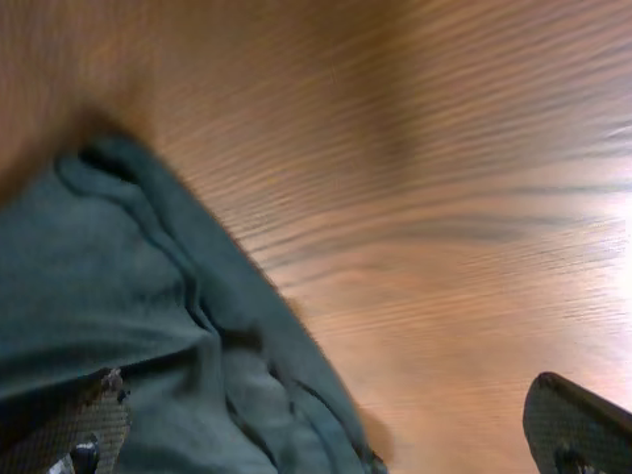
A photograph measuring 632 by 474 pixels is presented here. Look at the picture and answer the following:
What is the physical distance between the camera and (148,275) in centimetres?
19.2

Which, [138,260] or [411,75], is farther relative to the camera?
[138,260]

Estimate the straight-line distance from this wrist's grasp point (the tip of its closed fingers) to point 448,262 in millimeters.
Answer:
72

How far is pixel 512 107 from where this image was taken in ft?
0.38

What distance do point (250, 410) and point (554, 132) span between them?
7.41 inches

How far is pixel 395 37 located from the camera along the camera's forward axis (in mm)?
114

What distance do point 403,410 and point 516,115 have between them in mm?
137

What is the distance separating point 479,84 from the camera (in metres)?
0.12

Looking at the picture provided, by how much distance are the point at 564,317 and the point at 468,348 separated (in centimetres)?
3.6

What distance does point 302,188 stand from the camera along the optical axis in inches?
5.81

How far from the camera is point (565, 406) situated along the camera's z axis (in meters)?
0.08

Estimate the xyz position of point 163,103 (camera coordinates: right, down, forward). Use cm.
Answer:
(-5.1, -4.5, 14.5)

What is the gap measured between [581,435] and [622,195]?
0.08 m

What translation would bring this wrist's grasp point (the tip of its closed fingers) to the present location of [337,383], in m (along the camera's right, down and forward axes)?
(0.008, 0.033, 0.101)

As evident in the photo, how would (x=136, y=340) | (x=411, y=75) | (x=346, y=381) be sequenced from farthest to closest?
(x=136, y=340), (x=346, y=381), (x=411, y=75)

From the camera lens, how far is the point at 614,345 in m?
0.14

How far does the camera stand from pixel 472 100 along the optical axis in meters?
0.12

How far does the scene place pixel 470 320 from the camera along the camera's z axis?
0.513 feet

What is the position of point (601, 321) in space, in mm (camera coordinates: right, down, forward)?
(97, 29, 142)

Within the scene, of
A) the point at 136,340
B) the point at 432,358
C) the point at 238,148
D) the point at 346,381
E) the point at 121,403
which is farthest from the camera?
the point at 136,340

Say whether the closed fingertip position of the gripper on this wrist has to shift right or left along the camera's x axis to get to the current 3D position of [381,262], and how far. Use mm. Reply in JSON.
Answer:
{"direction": "right", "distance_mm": 21}

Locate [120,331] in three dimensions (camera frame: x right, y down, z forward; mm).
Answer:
(-97, 47, 214)

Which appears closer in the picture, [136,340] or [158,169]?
[158,169]

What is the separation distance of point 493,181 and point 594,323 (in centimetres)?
6.4

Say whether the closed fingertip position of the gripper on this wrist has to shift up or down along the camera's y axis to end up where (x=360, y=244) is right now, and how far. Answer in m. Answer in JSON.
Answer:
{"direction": "up", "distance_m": 0.032}

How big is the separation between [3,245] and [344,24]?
0.632 feet

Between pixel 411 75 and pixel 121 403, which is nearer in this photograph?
pixel 121 403
